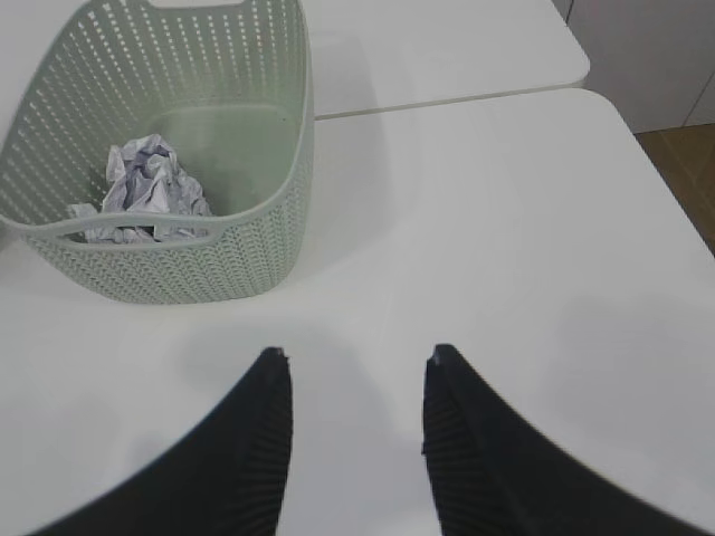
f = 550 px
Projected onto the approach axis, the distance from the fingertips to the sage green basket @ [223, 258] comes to 14.7 cm.
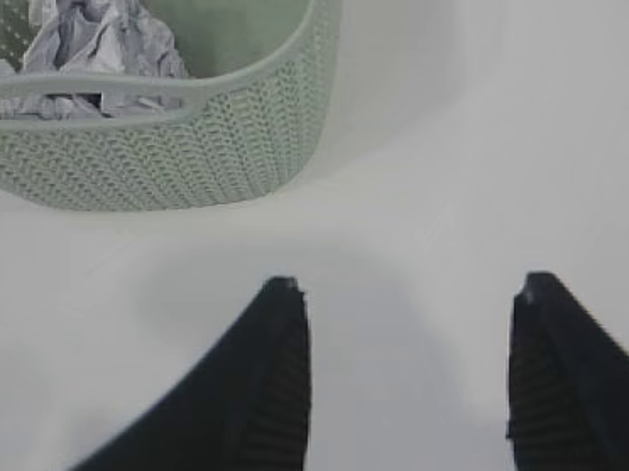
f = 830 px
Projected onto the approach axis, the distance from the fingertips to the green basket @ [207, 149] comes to 14.9 cm.
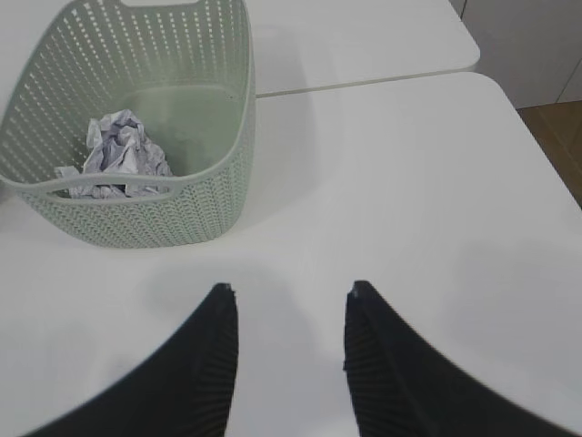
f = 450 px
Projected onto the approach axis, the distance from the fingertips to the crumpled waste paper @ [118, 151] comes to 21.8 cm.
